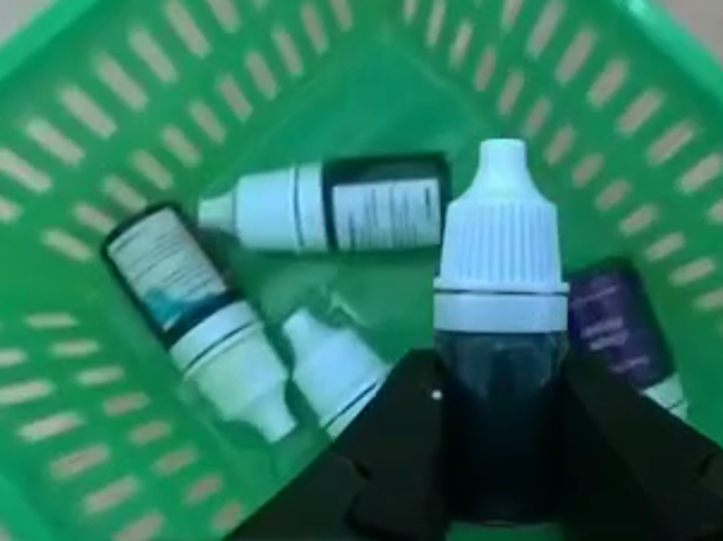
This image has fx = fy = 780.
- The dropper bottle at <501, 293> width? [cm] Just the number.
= 1.6
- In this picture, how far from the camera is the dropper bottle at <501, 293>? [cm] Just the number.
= 9.5
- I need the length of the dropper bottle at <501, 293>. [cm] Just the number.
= 4.9
